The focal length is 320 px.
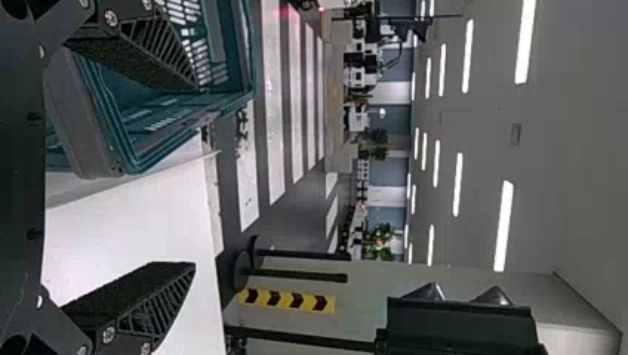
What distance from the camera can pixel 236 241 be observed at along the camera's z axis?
101.67 inches

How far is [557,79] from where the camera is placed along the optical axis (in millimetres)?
2899

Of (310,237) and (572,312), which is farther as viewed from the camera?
(310,237)

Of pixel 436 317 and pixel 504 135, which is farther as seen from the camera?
pixel 504 135

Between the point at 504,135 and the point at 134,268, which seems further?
the point at 504,135

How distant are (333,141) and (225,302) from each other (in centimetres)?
518.9

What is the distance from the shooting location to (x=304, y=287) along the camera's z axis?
2.722 metres

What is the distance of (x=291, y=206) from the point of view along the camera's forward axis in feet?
13.862

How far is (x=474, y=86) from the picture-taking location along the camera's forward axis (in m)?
5.382

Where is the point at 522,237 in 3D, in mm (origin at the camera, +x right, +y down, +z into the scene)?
(2284, 677, 3500)

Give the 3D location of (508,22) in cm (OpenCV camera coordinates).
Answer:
(246.4, -194.5, 402.8)

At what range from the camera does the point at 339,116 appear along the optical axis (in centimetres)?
754.7

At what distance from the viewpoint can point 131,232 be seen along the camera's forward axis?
46.4 cm

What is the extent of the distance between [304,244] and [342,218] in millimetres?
5808

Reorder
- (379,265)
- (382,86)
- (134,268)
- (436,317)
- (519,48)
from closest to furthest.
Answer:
1. (134,268)
2. (436,317)
3. (379,265)
4. (519,48)
5. (382,86)

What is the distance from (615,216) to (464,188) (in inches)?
146.95

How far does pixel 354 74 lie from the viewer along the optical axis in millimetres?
8841

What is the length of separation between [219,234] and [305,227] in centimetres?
292.1

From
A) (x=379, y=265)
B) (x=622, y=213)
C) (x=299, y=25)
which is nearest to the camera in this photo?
(x=622, y=213)

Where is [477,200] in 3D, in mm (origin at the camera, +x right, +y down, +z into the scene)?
(2588, 388, 5063)

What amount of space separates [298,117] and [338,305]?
2.735m

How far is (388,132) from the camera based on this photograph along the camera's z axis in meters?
12.406

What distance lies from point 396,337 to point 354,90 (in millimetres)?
9115
